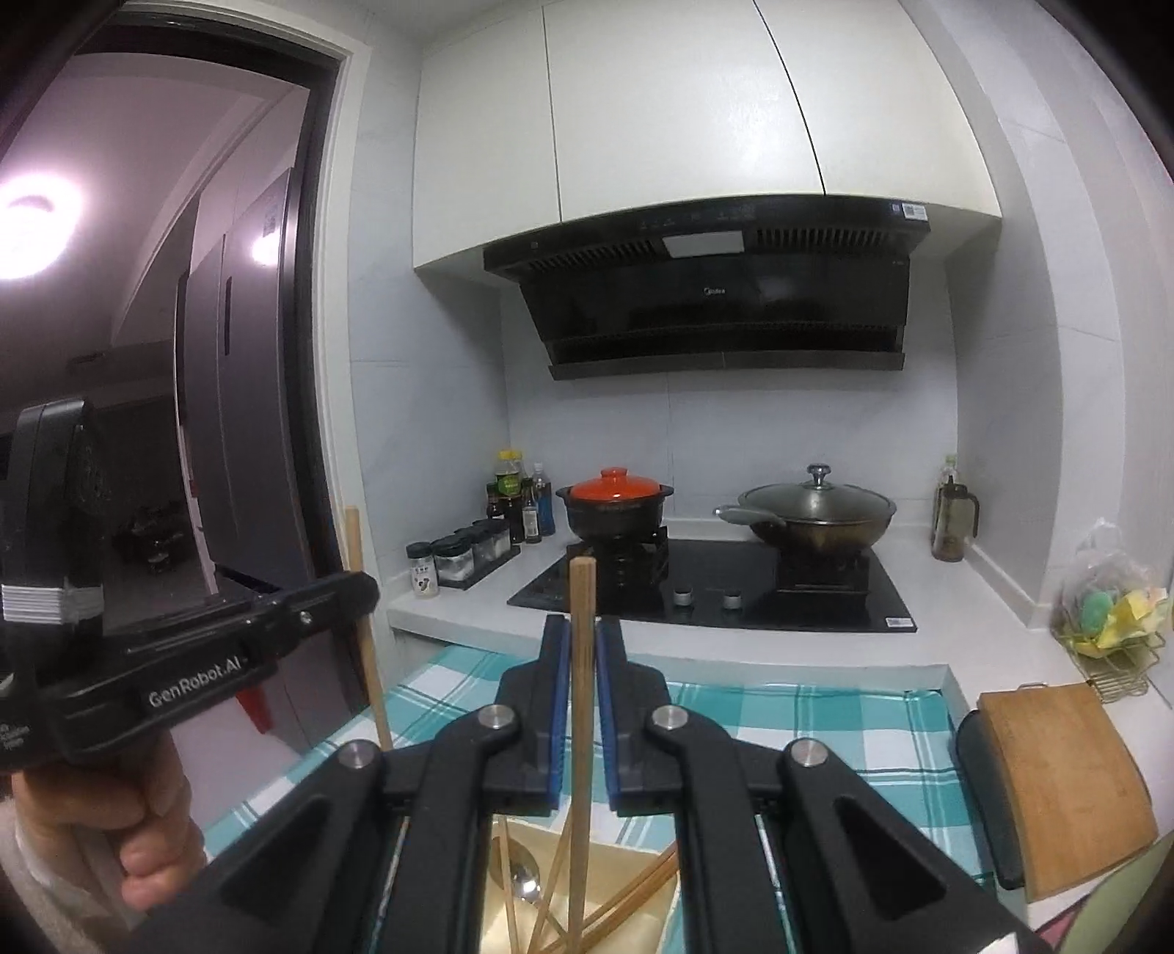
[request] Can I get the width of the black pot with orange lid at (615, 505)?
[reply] 19.6 cm
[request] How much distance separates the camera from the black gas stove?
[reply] 81.4 cm
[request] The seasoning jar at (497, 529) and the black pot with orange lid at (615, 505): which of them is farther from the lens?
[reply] The seasoning jar
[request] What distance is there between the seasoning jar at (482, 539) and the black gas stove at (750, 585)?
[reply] 58.5 cm
